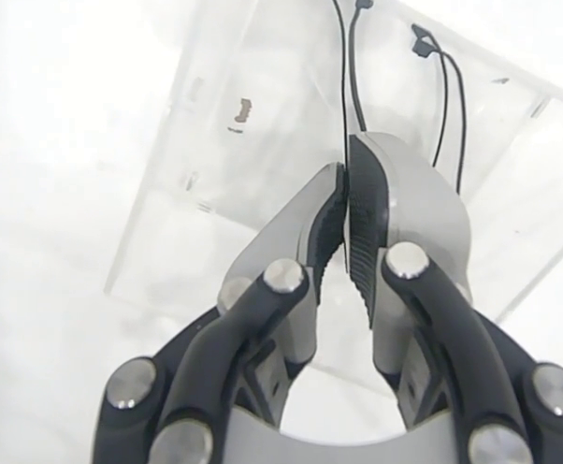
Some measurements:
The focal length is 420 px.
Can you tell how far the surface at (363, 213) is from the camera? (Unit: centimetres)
11.0cm

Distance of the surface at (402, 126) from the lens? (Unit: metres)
0.116m

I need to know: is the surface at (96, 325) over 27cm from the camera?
no

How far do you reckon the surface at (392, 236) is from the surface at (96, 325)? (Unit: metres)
0.135m

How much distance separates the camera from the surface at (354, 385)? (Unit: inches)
7.3in

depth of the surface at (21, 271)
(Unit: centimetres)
17.3cm

